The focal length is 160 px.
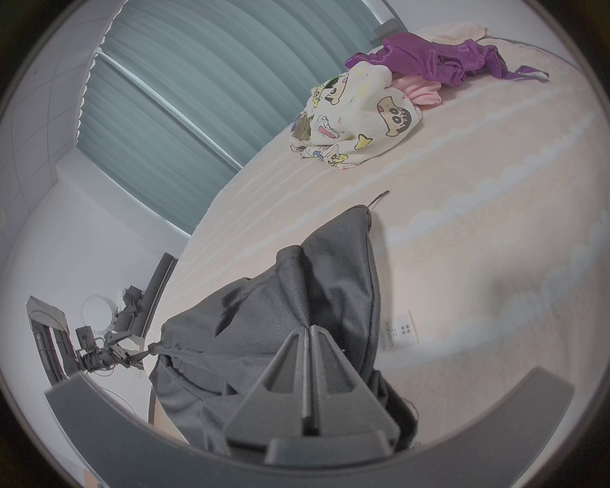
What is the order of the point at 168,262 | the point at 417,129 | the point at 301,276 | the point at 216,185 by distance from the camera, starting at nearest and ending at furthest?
the point at 301,276
the point at 417,129
the point at 216,185
the point at 168,262

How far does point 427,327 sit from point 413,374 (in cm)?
2.6

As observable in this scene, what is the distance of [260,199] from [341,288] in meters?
0.32

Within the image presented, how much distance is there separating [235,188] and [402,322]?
891 mm

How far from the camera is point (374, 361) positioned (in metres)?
0.08

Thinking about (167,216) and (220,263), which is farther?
(167,216)

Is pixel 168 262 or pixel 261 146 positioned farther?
pixel 168 262

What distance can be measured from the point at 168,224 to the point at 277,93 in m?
2.30

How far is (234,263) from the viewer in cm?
26.7

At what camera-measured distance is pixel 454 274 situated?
7.3cm

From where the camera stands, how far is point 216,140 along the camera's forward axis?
1308mm

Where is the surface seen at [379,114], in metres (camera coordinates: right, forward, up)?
(0.077, 0.134, 0.134)

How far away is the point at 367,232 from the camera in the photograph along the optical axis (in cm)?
10.6

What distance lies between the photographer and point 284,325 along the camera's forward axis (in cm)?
10.6

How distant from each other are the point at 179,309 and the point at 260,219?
389 millimetres

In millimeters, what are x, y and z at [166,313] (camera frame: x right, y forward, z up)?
(-563, 511, -280)

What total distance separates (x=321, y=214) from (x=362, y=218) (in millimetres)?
76

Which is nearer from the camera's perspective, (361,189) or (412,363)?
(412,363)

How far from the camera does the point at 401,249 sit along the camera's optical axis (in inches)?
4.07

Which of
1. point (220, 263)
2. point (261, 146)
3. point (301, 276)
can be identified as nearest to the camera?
point (301, 276)

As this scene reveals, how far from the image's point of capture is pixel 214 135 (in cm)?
127.5

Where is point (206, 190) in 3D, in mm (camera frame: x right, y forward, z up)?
(-1188, 1750, 642)

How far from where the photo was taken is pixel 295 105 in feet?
3.69
